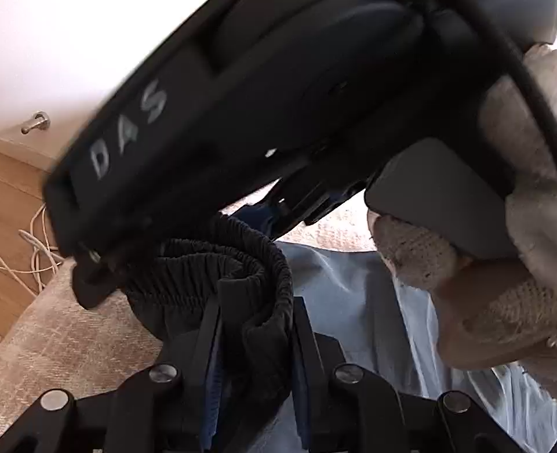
Give me the depth of the point at [408, 342]. Measure in mm. Approximately 227 mm.
Is the point at [166, 388] less than 90 mm away from where the picture was taken? Yes.
If I'm looking through this camera, how far away is the point at [512, 280] in mm? Approximately 78 mm.
Checking: how far is the point at [175, 152] from my camera right now in mm? Approximately 62 mm.
